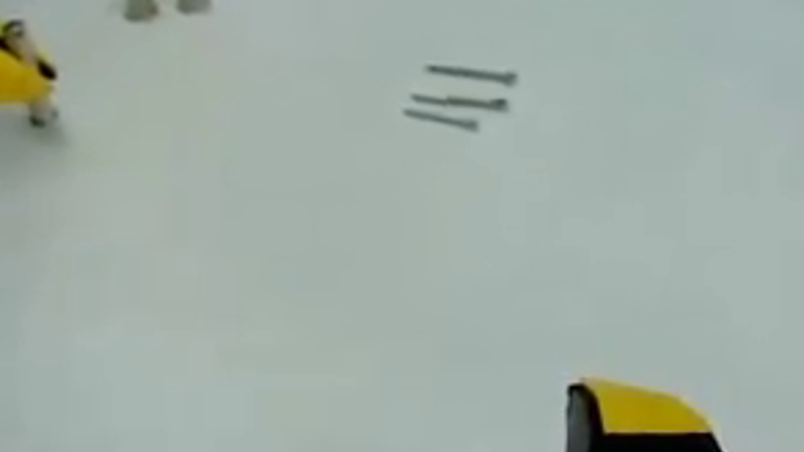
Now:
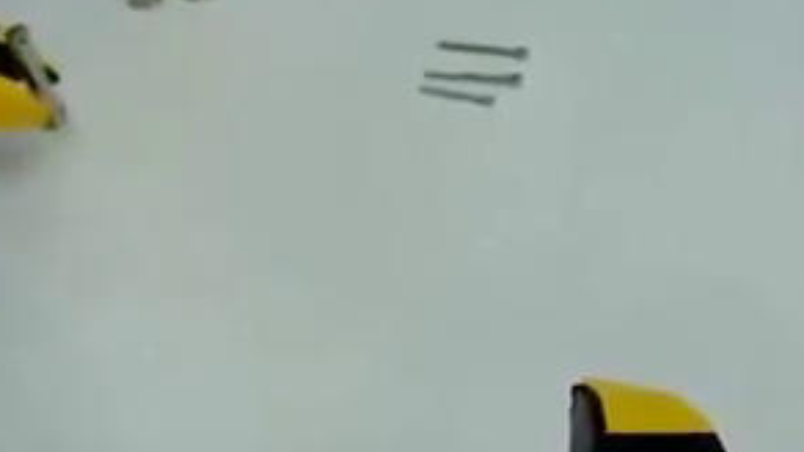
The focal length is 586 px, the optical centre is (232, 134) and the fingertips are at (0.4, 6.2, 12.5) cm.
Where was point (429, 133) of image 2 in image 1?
[416, 155]
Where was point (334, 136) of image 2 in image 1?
[321, 156]
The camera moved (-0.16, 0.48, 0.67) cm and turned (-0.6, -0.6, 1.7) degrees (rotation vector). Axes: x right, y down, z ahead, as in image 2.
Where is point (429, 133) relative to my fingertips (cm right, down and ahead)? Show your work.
Match in image 1: (416, 155)
Lens distortion: small
Corrected for the turn = (416, 155) rotated by (0.6, 0.6, -1.7) degrees = (423, 143)
Parallax in y = 143 - 133 = 10 px
Pixels from centre = 143 - 134 = 9 px
Depth = (focal length * move down - pixels from centre * move ahead) / parallax = (586 * 0.48 - 9 * 0.67) / 10 = (281.28 - 6.03) / 10 = 275.25 / 10 = 27.5 cm
Right of the camera ~ 9.6 cm
Down from the camera ~ 0.0 cm
Offset = (right, down, depth) - fingertips = (9.6, 0.0, 27.5) - (0.4, 6.2, 12.5) = (9.2, -6.2, 15.0) cm
Would the fingertips close on that exact spot? no
